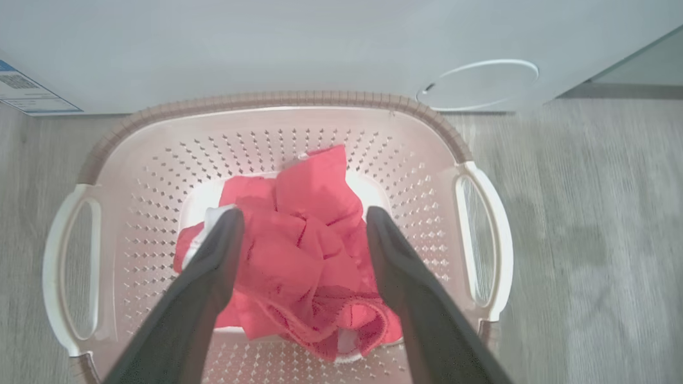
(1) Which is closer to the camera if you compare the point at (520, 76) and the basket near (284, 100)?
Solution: The basket near (284, 100)
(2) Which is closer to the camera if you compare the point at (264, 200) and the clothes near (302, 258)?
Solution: The clothes near (302, 258)
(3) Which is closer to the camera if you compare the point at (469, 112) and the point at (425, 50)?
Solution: The point at (425, 50)
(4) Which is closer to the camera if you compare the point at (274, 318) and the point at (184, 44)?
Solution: The point at (184, 44)
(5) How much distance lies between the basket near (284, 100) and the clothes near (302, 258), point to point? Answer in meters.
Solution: Around 0.131 m
